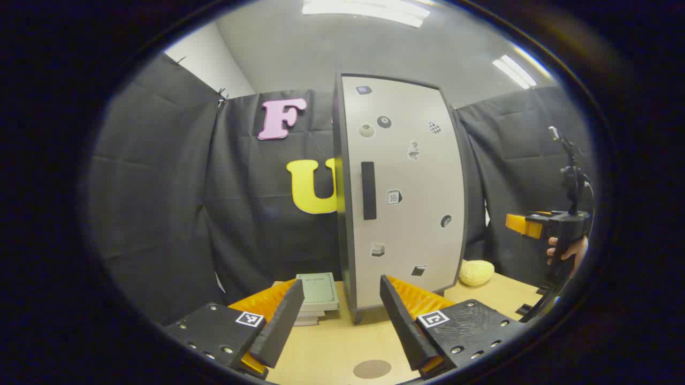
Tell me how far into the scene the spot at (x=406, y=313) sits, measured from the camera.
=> 3.1 inches
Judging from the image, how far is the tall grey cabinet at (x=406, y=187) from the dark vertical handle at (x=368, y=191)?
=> 4.6 inches
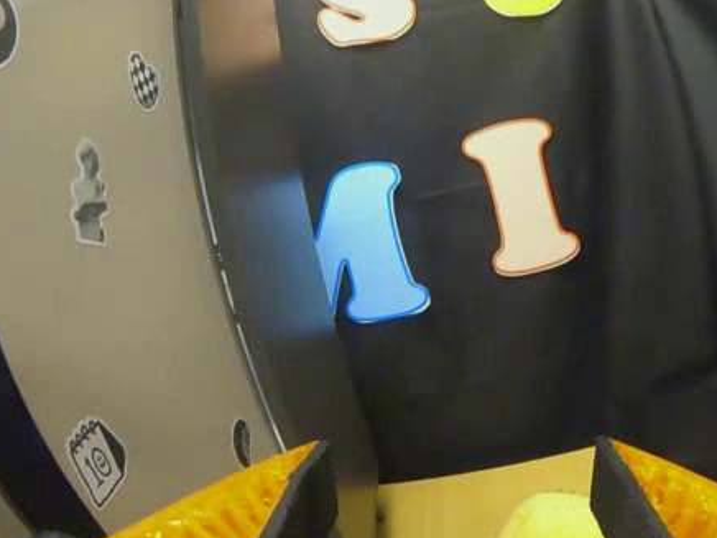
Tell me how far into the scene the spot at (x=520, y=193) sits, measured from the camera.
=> 34.8 inches
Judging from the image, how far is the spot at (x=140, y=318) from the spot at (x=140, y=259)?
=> 1.6 inches
